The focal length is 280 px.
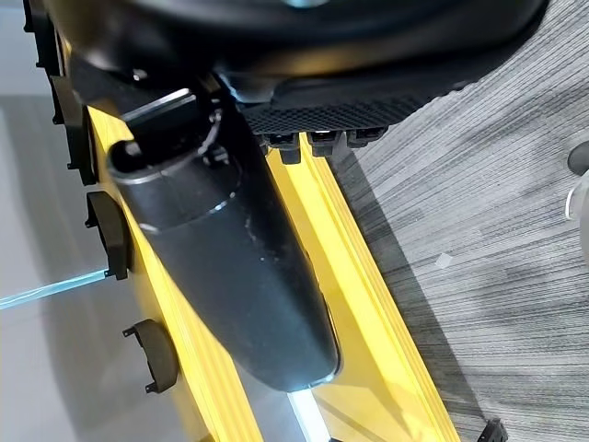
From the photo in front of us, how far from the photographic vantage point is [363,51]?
0.146ft

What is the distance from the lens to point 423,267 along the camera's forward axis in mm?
762

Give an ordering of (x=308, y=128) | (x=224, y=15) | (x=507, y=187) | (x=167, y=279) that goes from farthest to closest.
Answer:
(x=507, y=187) > (x=167, y=279) > (x=308, y=128) > (x=224, y=15)

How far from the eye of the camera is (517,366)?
633 mm

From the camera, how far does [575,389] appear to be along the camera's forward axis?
0.555 m

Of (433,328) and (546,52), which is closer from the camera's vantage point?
(546,52)

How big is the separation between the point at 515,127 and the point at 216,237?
70.0cm

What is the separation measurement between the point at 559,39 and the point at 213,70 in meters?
0.706

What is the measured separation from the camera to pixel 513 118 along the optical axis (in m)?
0.550

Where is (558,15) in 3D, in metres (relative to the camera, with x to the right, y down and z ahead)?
(0.459, -0.366, 0.466)

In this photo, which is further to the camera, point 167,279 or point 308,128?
point 167,279

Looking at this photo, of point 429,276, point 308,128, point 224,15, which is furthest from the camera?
point 429,276

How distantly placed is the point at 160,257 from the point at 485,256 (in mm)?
750

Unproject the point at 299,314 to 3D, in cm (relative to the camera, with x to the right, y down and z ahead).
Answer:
(0.2, 2.3, 7.4)

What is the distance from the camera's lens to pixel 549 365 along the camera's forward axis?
0.585 metres

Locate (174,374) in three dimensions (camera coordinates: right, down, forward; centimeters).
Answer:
(-20.4, 25.2, 47.7)

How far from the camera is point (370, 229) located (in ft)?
2.855

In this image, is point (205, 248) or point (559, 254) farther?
point (559, 254)

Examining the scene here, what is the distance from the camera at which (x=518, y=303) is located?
60.9 cm

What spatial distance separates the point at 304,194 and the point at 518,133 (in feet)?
1.545

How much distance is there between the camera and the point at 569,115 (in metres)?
0.487

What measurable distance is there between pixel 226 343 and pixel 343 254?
24.25 inches
